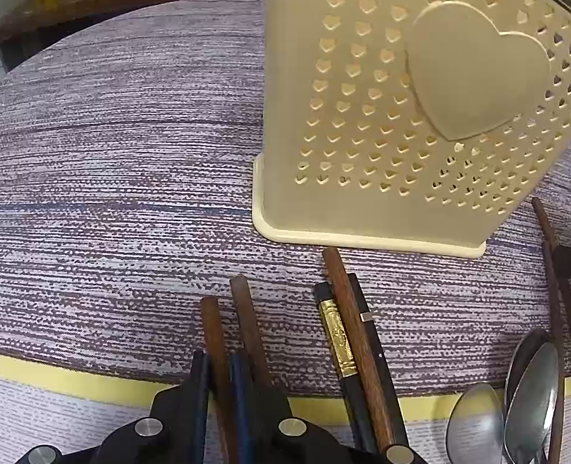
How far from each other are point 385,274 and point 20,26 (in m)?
0.76

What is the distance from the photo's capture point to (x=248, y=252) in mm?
154

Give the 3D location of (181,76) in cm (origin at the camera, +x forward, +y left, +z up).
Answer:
(24.9, 7.7, 12.7)

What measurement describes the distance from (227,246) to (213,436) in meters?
0.08

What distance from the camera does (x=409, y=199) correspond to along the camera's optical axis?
0.14 m

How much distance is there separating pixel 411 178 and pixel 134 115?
0.590 ft

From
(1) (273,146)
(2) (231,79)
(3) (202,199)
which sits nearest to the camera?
(1) (273,146)

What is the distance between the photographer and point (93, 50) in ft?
0.93

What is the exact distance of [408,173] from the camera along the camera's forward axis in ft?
0.42

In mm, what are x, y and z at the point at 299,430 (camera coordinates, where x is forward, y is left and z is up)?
(71, -5, -45)

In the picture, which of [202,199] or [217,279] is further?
[202,199]

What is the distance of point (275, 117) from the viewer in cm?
11.2

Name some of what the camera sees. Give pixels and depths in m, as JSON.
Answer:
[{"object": "brown chopstick", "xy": [212, 322], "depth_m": 0.128}, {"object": "black gold-banded chopstick", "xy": [339, 339], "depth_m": 0.129}, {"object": "cream perforated holder", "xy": [435, 81], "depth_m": 0.094}]

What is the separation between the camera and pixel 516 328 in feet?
0.50

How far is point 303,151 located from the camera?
0.402 feet

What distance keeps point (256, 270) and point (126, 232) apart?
0.213ft

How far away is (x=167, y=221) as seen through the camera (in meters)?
0.16

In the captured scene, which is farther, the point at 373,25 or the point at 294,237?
the point at 294,237
